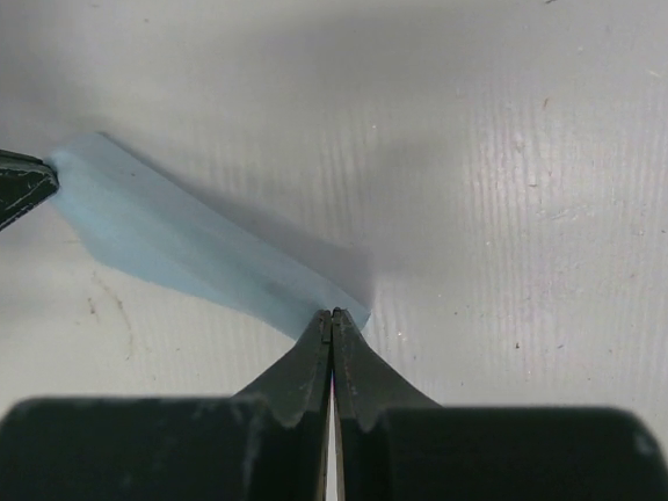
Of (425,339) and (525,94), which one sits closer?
(525,94)

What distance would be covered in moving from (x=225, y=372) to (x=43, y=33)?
18.0cm

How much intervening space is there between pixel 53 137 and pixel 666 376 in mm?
294

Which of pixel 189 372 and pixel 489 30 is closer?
pixel 489 30

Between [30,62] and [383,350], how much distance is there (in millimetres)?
211

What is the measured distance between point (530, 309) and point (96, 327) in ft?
0.700

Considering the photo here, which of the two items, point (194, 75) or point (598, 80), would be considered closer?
point (598, 80)

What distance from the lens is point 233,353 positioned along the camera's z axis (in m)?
0.227

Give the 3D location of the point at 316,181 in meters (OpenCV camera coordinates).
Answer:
(-0.008, -0.030, 0.194)

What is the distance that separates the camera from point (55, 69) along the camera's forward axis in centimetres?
21.1

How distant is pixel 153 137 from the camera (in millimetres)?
209

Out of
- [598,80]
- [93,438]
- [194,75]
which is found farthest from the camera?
[194,75]

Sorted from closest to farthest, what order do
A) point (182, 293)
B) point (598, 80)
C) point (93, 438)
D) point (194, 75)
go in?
1. point (93, 438)
2. point (598, 80)
3. point (194, 75)
4. point (182, 293)

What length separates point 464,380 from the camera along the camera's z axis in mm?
204

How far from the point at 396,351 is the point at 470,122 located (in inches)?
4.08

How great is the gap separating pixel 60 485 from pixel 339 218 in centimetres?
17.0

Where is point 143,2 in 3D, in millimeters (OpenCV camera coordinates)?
(-82, -107, 197)

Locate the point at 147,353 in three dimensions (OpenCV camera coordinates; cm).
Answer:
(-9.7, 5.4, 23.5)

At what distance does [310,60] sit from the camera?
0.181 m

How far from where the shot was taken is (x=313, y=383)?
8.6 cm

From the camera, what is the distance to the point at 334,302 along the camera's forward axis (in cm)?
20.3

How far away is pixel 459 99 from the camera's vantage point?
0.173 meters

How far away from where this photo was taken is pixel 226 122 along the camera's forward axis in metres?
0.199
